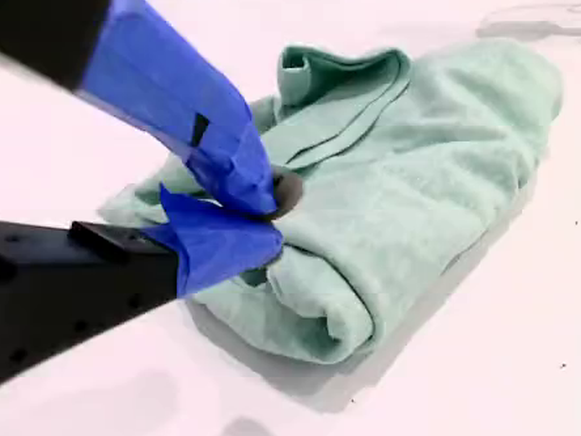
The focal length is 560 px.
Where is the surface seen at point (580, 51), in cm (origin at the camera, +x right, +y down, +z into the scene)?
(20.5, -12.9, 39.7)

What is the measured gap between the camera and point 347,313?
5.70 inches

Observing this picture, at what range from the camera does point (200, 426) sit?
6.07 inches

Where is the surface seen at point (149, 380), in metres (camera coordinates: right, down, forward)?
(-0.042, 0.055, 0.174)

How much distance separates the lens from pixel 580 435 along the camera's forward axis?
13.1 cm

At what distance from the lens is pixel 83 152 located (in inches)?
14.32

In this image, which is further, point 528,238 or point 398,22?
point 398,22

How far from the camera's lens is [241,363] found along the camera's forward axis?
0.17 meters

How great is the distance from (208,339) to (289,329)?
0.128ft

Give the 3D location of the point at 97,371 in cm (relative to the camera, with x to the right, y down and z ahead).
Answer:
(-6.0, 5.3, 18.2)

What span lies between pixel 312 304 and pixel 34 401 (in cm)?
9.3

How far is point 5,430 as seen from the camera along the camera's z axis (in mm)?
166

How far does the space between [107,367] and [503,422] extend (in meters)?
0.12

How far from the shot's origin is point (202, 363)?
0.582 ft

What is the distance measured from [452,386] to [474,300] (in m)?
0.04

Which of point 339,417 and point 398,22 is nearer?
point 339,417

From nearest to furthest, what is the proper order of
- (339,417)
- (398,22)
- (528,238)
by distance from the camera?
(339,417) < (528,238) < (398,22)

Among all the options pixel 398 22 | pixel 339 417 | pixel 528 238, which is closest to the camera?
pixel 339 417

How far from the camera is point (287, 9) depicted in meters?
0.70

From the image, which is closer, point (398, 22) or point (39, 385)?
point (39, 385)

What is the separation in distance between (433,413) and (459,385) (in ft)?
0.04

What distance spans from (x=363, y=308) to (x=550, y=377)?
5.5 centimetres

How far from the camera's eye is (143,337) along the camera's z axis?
0.637 ft
